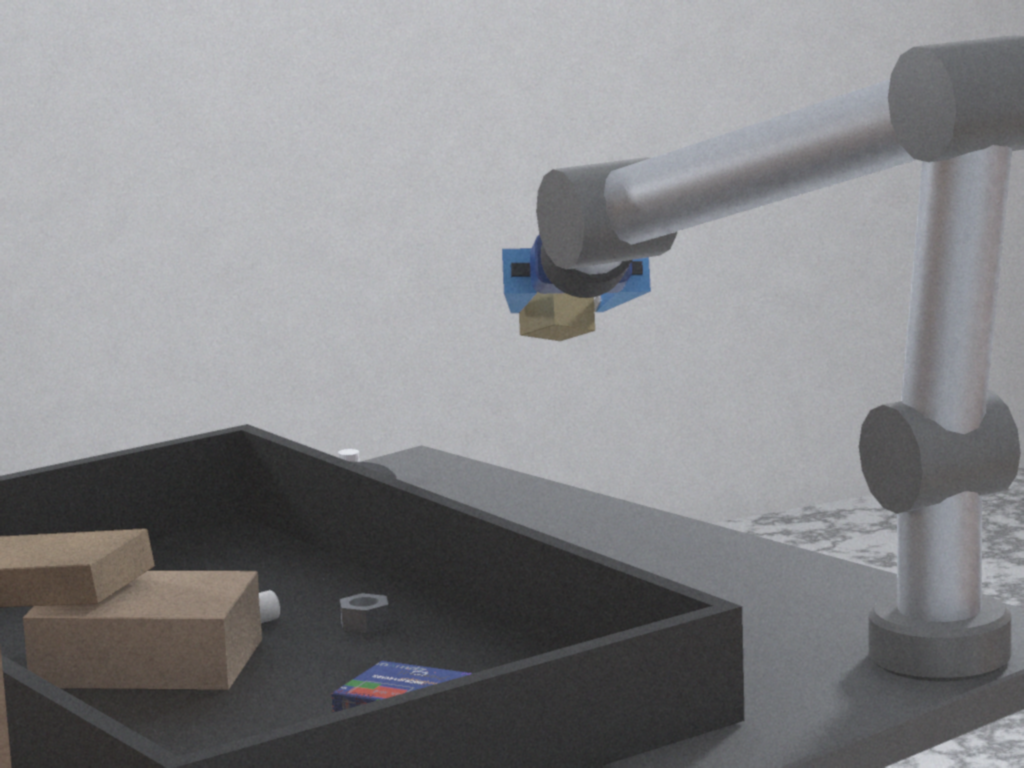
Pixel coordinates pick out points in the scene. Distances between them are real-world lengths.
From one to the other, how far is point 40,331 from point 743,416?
1365mm

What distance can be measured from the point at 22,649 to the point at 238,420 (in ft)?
9.470

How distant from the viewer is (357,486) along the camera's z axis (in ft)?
6.700

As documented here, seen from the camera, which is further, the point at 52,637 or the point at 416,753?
the point at 52,637

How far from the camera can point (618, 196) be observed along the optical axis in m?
1.922

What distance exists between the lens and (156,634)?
180.9 cm

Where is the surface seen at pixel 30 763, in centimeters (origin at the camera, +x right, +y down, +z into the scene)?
(-28.3, 22.3, 164.1)

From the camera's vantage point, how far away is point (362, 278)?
483.1 cm

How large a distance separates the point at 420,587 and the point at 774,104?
3228mm

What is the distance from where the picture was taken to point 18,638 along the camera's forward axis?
1930 mm

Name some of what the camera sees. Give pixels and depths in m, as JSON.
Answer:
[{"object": "nut", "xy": [364, 613], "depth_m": 1.907}, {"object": "box", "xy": [150, 634], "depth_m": 1.809}]

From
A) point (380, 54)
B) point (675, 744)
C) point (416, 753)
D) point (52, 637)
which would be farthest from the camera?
point (380, 54)

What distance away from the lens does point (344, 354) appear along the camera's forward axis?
4.847 metres

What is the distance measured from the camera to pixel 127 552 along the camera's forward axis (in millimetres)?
1854

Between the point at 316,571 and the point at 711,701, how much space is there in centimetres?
43.4

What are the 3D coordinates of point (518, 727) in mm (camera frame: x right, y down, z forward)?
(4, 200, 1626)

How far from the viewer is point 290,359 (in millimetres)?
4806

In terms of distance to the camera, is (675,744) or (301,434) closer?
(675,744)
